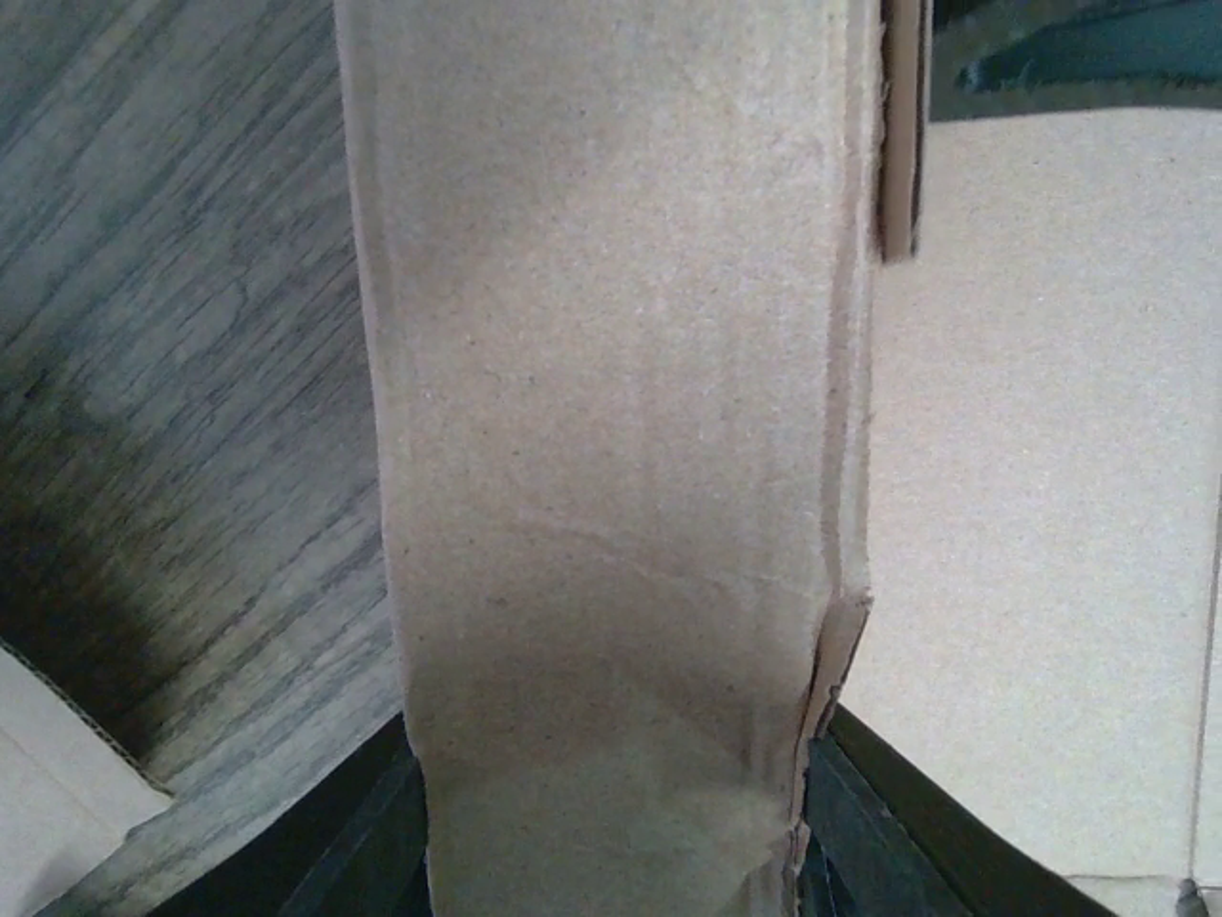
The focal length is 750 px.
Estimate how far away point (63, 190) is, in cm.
15.5
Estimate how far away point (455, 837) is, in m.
0.078
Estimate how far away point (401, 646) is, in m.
0.073
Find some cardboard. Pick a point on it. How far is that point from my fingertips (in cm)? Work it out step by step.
Where the fingertips would meet: pixel (623, 737), depth ≈ 9.5 cm
Cardboard: pixel (613, 199), depth ≈ 6.5 cm
Forward = object depth − fingertip depth = 6.5 − 9.5 = -3.0 cm
Right of the fingertips ≈ -0.1 cm
Down from the fingertips ≈ -5.8 cm
Total distance = √(forward² + right² + down²) = √((-3.0)² + (-0.1)² + (-5.8)²) = 6.5 cm
